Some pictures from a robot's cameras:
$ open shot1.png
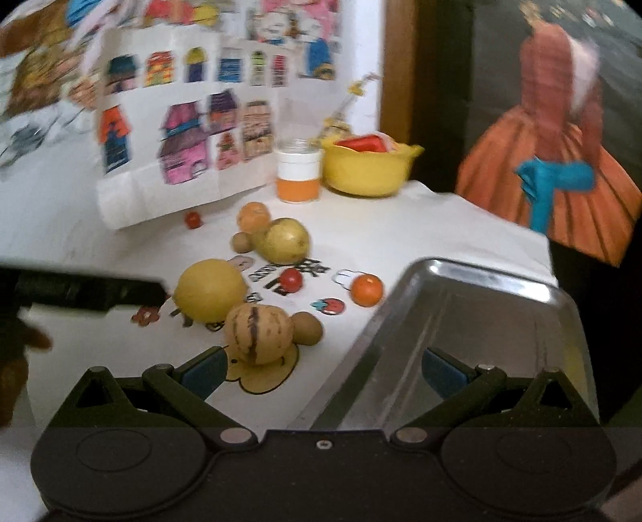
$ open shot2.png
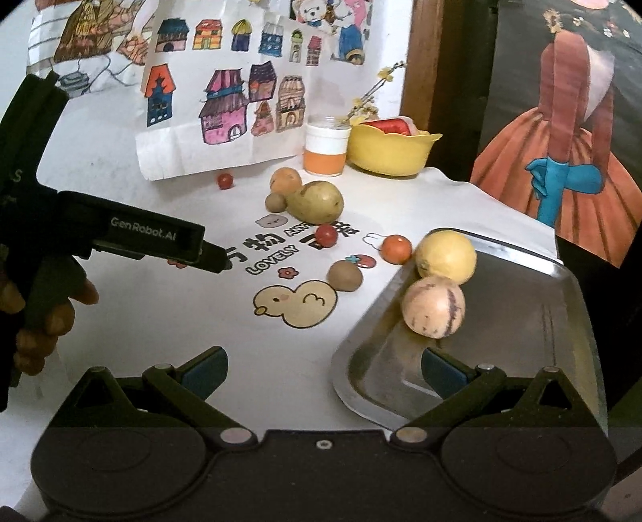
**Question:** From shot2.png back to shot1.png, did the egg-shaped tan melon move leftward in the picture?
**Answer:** Yes.

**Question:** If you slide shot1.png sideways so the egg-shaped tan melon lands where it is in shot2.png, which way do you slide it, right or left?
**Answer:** Right.

